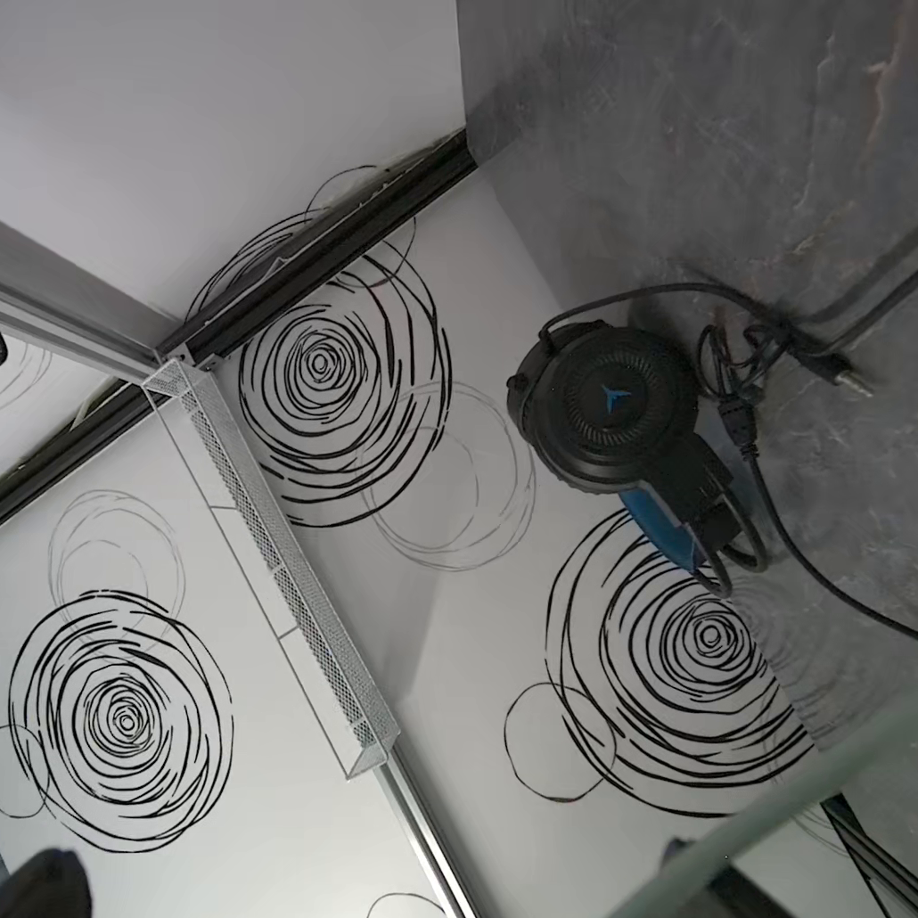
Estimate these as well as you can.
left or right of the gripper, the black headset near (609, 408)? Right
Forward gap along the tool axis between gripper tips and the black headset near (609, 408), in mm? 299 mm
